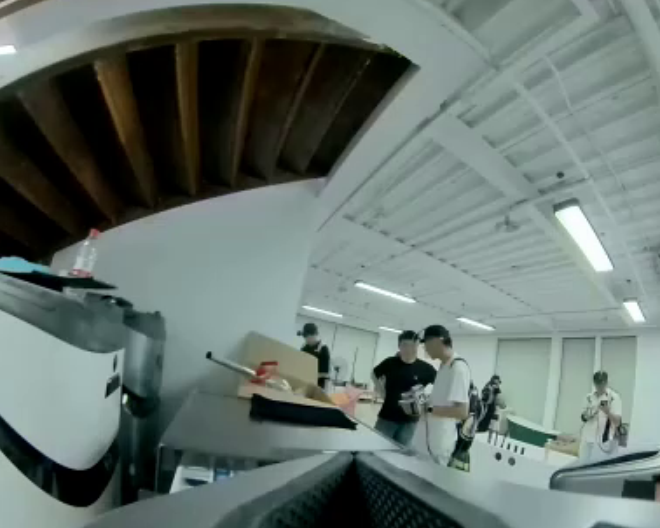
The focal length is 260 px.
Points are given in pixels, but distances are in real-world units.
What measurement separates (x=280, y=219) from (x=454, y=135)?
53.56 inches

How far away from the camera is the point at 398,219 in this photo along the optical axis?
2.808m

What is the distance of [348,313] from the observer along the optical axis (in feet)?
17.507

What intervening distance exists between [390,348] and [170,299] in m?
4.634

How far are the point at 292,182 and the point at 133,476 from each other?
2173mm

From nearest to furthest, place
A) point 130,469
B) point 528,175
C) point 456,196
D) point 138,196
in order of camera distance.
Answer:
point 130,469 → point 138,196 → point 528,175 → point 456,196

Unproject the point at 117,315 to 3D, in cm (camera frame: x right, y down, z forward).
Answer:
(-63.6, 12.4, 67.1)

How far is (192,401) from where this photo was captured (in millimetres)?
679

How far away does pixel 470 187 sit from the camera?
2090 mm

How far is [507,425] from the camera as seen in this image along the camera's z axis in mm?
3898

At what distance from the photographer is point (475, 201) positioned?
2.230 metres

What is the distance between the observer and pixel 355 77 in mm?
1266

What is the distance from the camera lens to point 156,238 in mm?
1647

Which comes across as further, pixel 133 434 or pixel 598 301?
pixel 598 301

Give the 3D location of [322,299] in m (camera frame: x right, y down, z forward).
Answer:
(-0.163, 0.712, 5.274)

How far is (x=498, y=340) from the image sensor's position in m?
5.268

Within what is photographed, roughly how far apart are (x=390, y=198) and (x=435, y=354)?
152.9cm

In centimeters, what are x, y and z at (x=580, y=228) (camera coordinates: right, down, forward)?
(178.5, -35.7, 147.2)

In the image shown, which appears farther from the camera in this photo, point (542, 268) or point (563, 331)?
point (563, 331)

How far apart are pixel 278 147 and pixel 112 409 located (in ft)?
5.269

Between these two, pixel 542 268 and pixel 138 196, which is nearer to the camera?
pixel 138 196

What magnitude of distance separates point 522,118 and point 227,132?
68.06 inches

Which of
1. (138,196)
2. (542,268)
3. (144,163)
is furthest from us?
(542,268)
